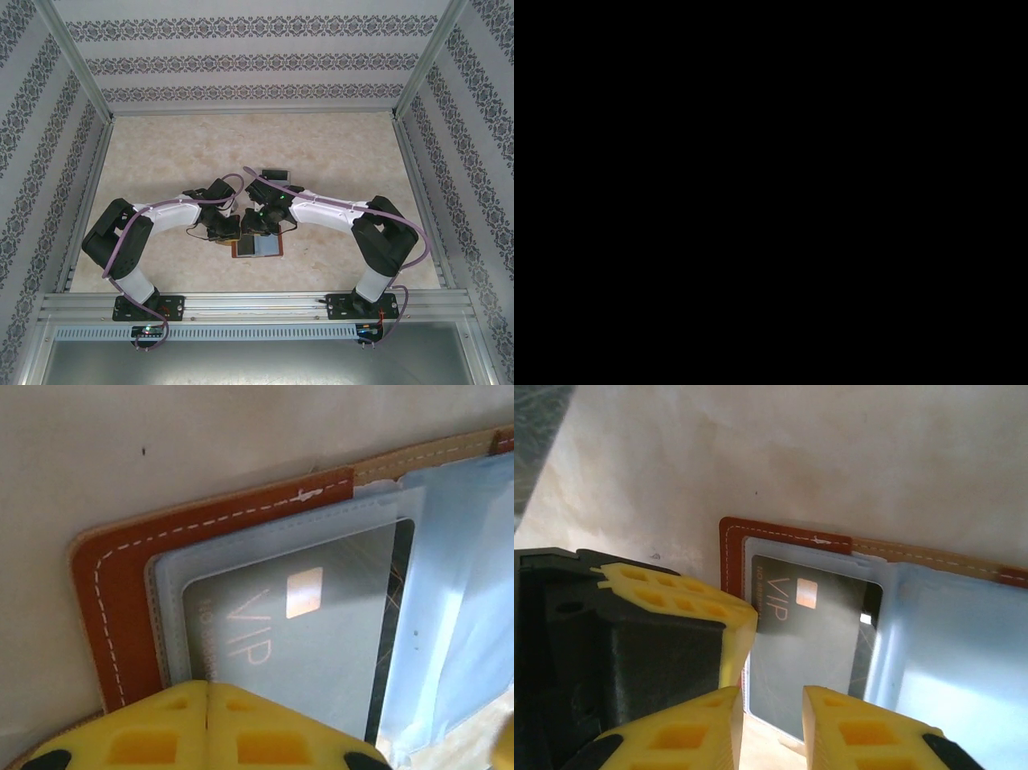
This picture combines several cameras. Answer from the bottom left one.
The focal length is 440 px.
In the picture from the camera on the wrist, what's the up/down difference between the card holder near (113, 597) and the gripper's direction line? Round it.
Roughly 3 centimetres up.
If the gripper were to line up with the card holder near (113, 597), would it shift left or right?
Looks like left.
